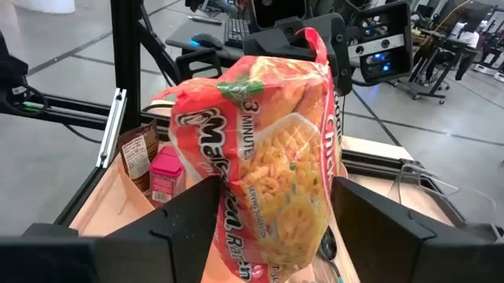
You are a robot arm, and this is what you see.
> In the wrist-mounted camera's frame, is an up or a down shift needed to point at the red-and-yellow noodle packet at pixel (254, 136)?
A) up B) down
A) up
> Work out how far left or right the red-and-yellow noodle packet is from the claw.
0.009 m to the left.
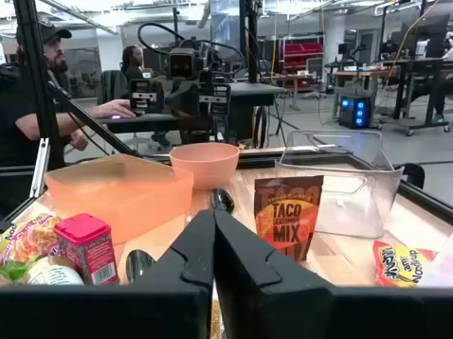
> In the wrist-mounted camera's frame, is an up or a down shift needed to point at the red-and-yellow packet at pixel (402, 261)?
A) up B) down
B) down
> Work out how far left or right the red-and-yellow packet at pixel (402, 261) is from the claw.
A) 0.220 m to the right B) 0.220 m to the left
A) 0.220 m to the right
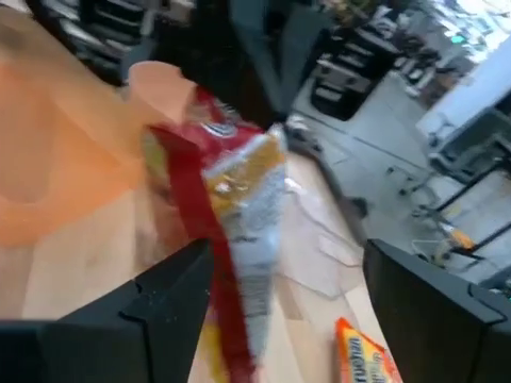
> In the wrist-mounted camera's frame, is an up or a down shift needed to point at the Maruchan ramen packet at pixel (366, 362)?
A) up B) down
B) down
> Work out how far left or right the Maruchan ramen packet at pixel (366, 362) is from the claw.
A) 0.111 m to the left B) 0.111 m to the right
B) 0.111 m to the right
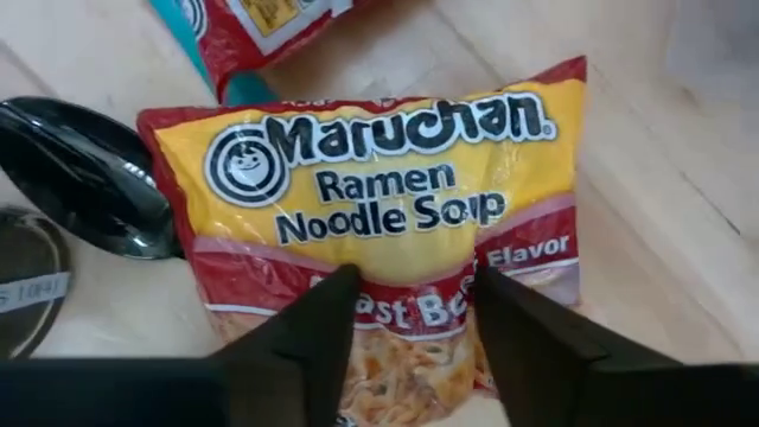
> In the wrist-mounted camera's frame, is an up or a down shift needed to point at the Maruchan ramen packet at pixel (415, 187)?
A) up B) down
A) up
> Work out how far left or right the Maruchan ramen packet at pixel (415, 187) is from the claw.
0.002 m to the left.
